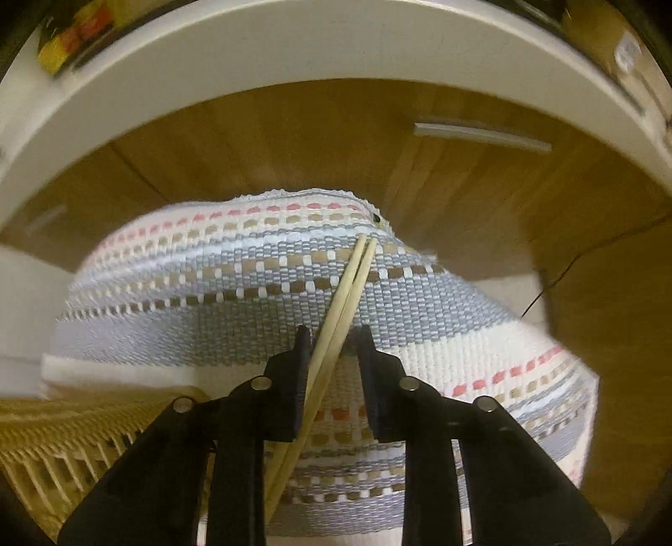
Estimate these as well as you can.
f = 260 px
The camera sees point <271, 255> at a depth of 14 centimetres.
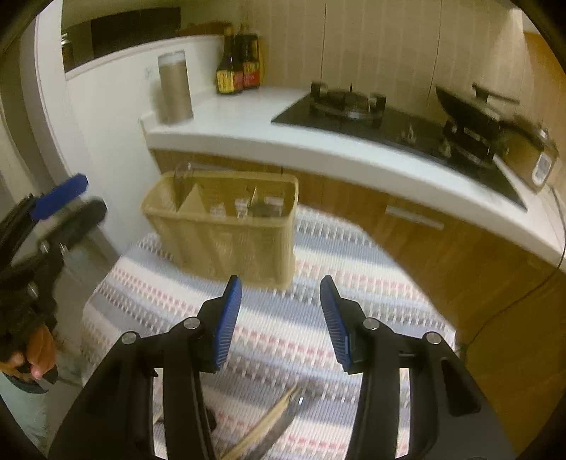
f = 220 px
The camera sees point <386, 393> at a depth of 4 centimetres.
